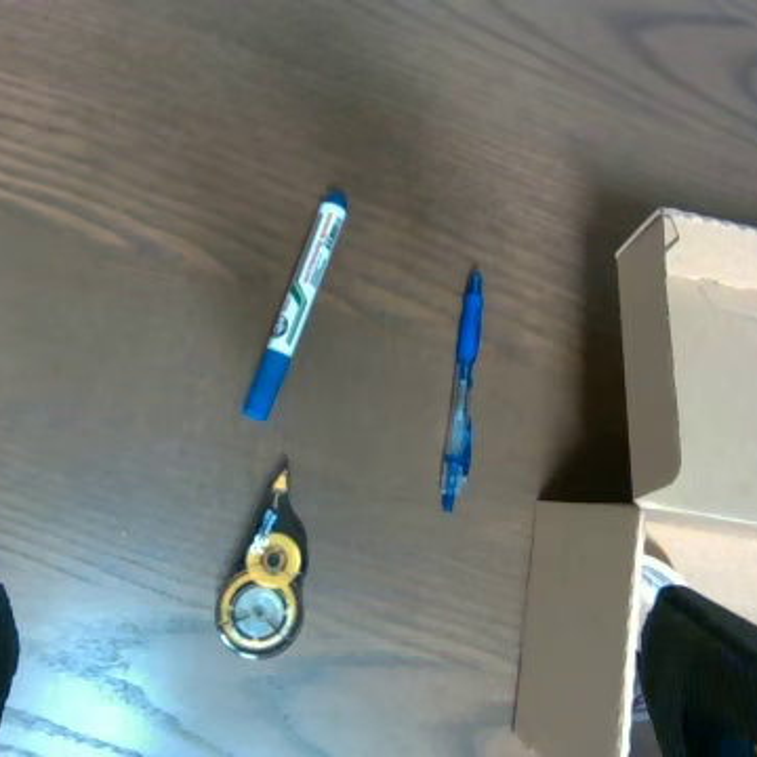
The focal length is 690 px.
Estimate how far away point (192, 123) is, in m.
0.402
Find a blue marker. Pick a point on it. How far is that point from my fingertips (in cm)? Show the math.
Where the fingertips would meet: at (315, 621), depth ≈ 9.5 cm
Blue marker: at (291, 318), depth ≈ 38.3 cm
Forward = object depth - fingertip depth = 38.3 - 9.5 = 28.8 cm
Right of the fingertips ≈ -1.7 cm
Down from the fingertips ≈ -6.8 cm
Distance = √(forward² + right² + down²) = √(28.8² + (-1.7)² + (-6.8)²) = 29.6 cm
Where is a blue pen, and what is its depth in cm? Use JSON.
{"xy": [455, 469], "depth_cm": 39.6}
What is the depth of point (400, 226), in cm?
41.4
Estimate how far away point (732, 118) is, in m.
0.466
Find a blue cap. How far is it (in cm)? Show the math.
Location: (272, 369)
Edge pixels: (254, 417), (279, 352)
Size in pixels = √((279 - 254)² + (417 - 352)²) = 70 px
Real size ≈ 3.8 cm
Depth = focal length × real size / size in pixels = 690 × 3.8 / 70 = 37.5 cm
